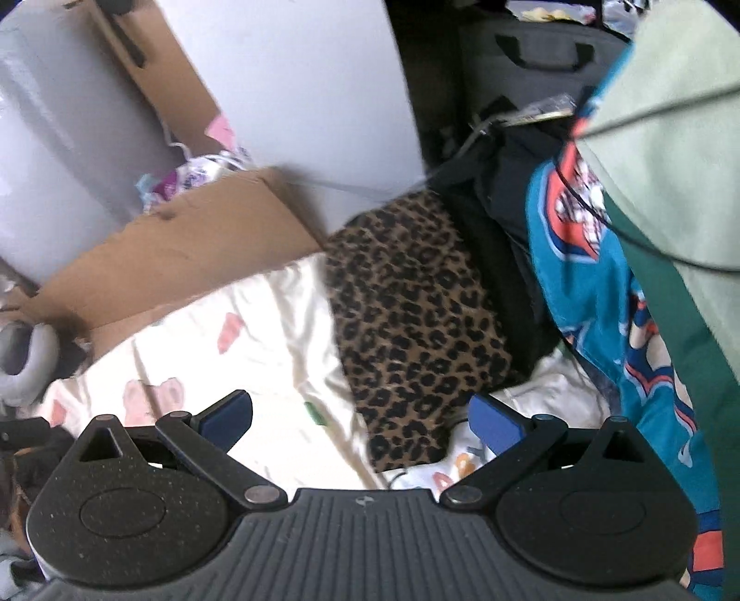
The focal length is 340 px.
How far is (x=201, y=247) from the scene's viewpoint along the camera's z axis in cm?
55.1

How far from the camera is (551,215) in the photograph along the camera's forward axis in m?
0.298

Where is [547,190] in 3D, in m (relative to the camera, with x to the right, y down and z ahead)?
(0.179, -0.124, 0.295)

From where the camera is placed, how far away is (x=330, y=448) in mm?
433

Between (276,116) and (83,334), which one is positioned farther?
(83,334)

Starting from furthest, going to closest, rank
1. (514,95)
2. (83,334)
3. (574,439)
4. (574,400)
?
(83,334) > (514,95) > (574,400) > (574,439)

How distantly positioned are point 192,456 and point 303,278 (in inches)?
20.53

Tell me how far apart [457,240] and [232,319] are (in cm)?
41.0

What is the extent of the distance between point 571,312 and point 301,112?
429 millimetres

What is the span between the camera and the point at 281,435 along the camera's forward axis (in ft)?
1.541

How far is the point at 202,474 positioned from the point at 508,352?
0.397 meters

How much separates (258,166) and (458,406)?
43.2 cm

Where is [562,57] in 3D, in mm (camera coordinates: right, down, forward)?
(359, -478, 425)

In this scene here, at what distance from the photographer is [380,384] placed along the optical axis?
0.414 meters

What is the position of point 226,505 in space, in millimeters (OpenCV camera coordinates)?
(-26, 35, 53)

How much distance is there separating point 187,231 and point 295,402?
0.334 meters

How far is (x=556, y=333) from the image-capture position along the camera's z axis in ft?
1.382

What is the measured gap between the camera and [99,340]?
0.733 metres

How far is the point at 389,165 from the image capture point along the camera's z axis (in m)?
0.504

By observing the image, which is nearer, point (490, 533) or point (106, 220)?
point (490, 533)

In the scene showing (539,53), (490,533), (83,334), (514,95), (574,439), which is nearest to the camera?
(490,533)

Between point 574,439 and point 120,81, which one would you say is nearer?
point 574,439

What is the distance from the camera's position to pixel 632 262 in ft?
0.645
